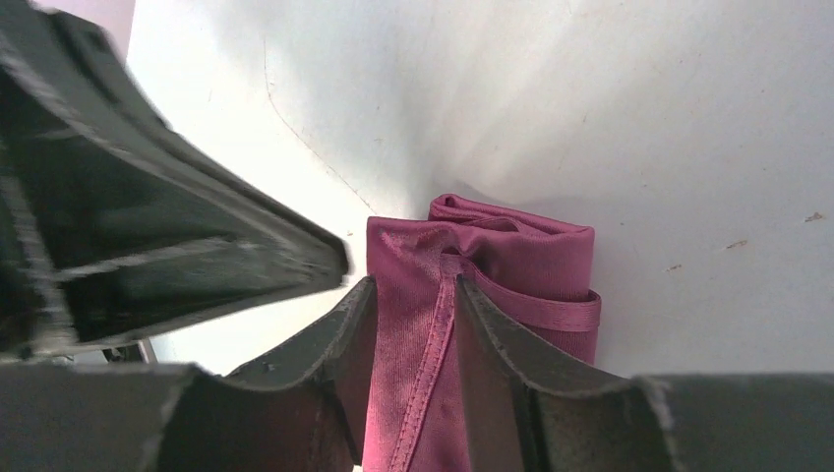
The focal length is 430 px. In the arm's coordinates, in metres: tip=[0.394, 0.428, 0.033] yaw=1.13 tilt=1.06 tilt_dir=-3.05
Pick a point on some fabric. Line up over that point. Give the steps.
Fabric: pixel (522, 253)
Where the gripper would land: (421, 283)
Gap right in the image ≈ 0.041 m
Gap up in the image ≈ 0.012 m
Image right, in the arm's axes = (cos(yaw), sin(yaw)) = (cos(1.13), sin(1.13)) = (0.427, 0.904)
Image up, in the arm's axes = (-sin(yaw), cos(yaw)) = (-0.904, 0.427)
Move = gap right × image right + gap up × image up = 0.041 × (0.427, 0.904) + 0.012 × (-0.904, 0.427) = (0.007, 0.042) m
Target = tip + move = (0.394, 0.428) + (0.007, 0.042) = (0.401, 0.470) m
Length of the move = √(0.007² + 0.042²) = 0.043 m
Lined up before moving (within 0.02 m)? 0.043 ≥ 0.02, so no
